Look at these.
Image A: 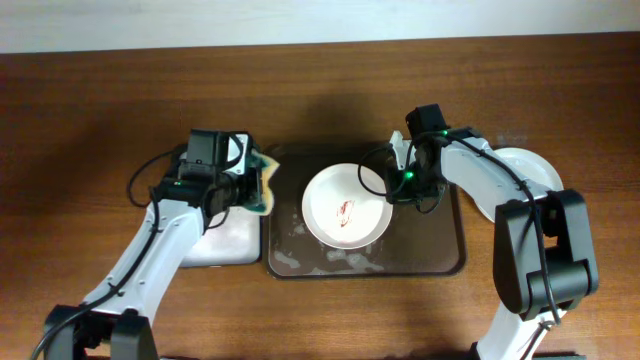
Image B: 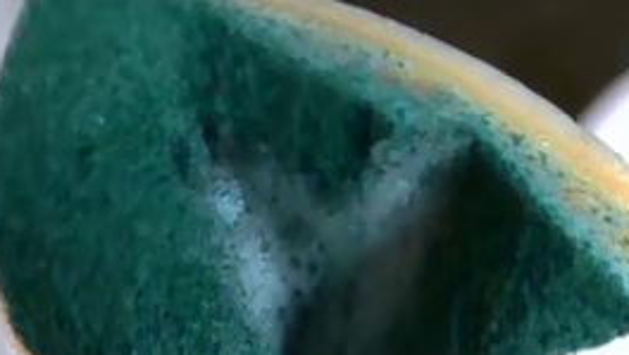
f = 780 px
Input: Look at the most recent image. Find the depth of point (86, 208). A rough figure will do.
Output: ~83 mm
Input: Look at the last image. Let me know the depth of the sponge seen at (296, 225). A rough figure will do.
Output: ~86 mm
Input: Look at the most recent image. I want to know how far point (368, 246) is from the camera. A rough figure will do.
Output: ~86 mm
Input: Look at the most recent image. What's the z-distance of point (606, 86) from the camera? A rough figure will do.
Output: ~231 mm
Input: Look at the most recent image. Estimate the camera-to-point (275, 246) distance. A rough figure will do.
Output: ~86 mm
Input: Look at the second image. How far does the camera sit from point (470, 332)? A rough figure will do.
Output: ~84 mm
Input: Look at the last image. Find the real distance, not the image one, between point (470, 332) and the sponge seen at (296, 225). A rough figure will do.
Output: ~22 mm
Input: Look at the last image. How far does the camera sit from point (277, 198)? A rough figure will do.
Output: ~86 mm
